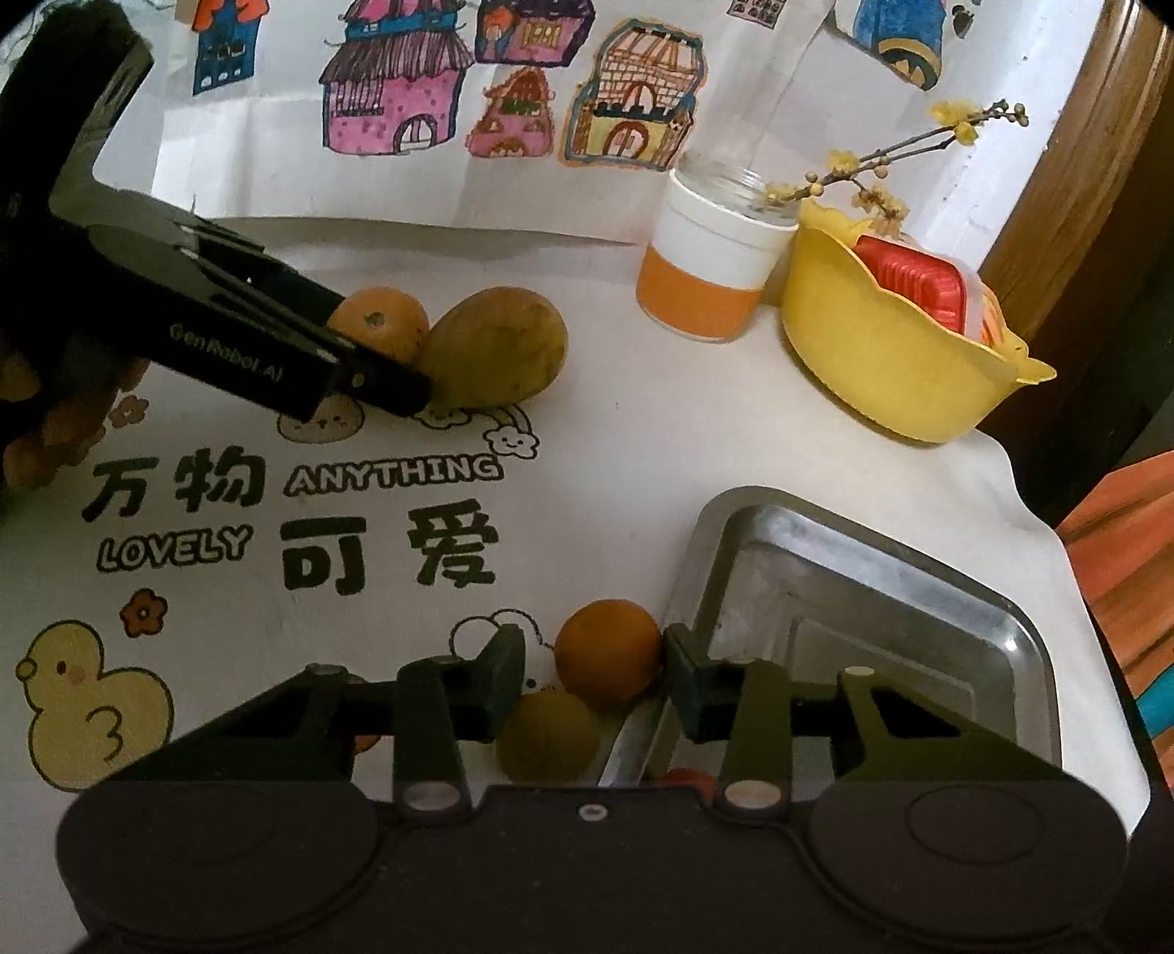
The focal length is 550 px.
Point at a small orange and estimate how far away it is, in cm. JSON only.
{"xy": [609, 647], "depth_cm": 15.0}
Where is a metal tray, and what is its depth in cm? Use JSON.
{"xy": [784, 581], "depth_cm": 22.0}
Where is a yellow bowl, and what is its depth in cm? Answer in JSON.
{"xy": [927, 382], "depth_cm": 27.2}
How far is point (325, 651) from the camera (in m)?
0.151
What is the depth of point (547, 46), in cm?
21.1
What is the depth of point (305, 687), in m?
0.078
